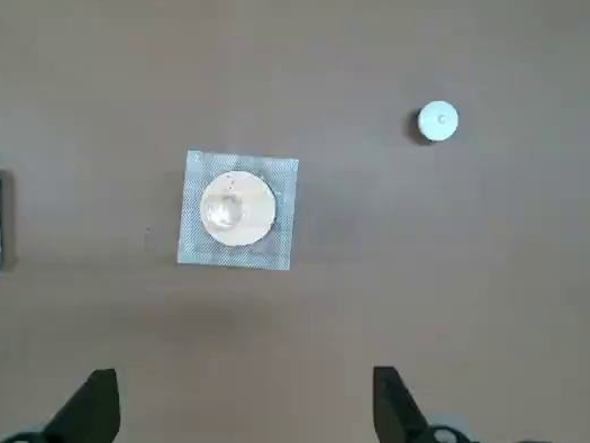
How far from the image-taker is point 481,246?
0.611 meters

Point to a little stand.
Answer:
[238,209]

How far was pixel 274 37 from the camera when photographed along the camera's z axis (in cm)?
59.4

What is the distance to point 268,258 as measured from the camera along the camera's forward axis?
48.9 centimetres

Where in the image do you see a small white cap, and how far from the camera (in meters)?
(438, 121), 0.577 meters

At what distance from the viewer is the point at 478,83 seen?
60.2 cm

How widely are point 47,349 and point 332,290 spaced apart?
1.365 feet

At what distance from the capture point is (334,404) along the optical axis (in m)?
0.617

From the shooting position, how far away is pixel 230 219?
473 millimetres

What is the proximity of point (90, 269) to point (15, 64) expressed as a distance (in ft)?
1.011

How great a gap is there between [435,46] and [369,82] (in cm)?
10.2

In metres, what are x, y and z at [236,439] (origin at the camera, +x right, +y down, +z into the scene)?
(-0.083, 0.310, 0.616)

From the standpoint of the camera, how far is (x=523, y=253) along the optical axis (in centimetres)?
61.2

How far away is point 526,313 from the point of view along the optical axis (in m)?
0.616

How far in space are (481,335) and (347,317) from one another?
0.614 feet

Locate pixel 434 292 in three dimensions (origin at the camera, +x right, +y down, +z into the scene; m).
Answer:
(0.193, 0.099, 0.613)
